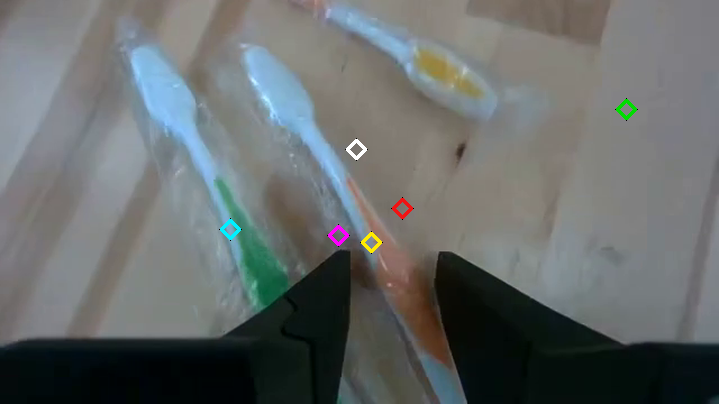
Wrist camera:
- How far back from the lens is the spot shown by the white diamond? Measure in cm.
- 12.1cm
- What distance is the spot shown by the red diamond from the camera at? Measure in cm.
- 11.7cm
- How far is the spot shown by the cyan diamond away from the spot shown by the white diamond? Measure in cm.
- 4.8cm
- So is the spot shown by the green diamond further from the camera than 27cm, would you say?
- no
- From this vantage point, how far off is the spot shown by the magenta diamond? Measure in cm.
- 11.6cm
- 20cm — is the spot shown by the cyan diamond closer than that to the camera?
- yes
